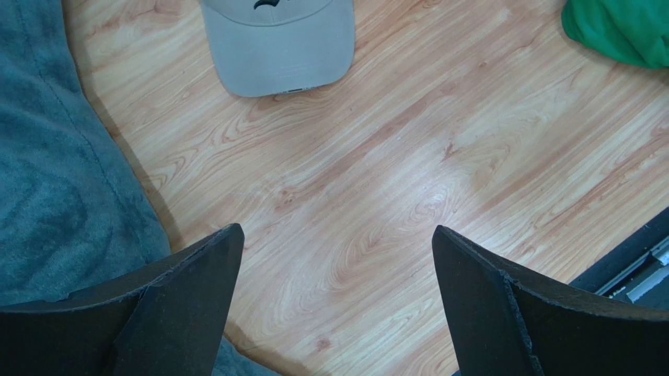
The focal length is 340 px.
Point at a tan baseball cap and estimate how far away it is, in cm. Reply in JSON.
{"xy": [279, 43], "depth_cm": 36.4}
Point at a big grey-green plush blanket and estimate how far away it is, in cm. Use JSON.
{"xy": [55, 180], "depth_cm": 30.0}
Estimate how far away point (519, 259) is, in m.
0.387
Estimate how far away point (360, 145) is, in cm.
39.4
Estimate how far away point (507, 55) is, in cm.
39.8
